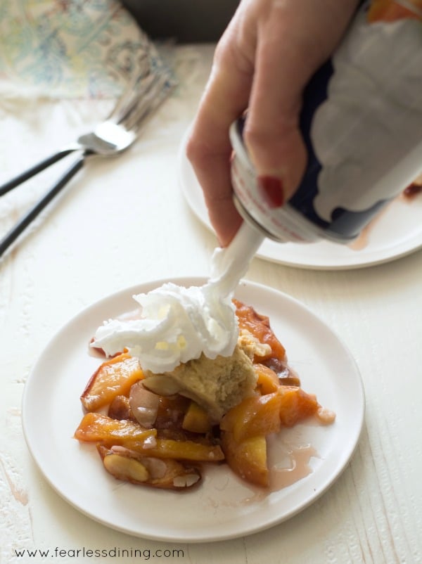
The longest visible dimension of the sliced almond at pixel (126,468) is twenty-two millimetres.
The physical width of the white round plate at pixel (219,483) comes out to one hundred sixty-one millimetres.
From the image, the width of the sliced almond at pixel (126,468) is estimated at eleven millimetres.
